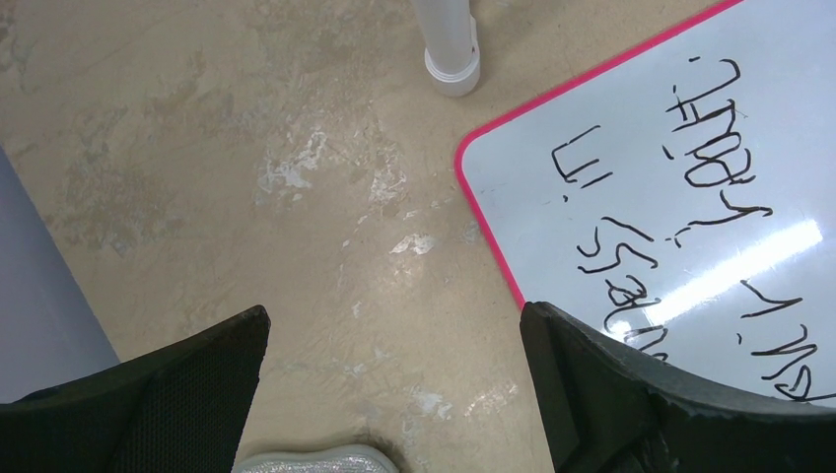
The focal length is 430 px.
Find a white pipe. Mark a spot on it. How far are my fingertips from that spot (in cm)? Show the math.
Where the fingertips would meet: at (401, 309), depth ≈ 14.8 cm
White pipe: at (445, 20), depth ≈ 19.0 cm
Ahead = object depth − fingertip depth = 19.0 − 14.8 = 4.2 cm
Right of the fingertips ≈ 1.7 cm
Down from the fingertips ≈ -12.3 cm
Distance = √(ahead² + right² + down²) = √(4.2² + 1.7² + (-12.3)²) = 13.1 cm
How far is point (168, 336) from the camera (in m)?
0.361
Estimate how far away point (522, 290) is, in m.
0.305
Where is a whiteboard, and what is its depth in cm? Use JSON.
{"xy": [649, 181], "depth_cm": 28.5}
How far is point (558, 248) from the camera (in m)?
0.299
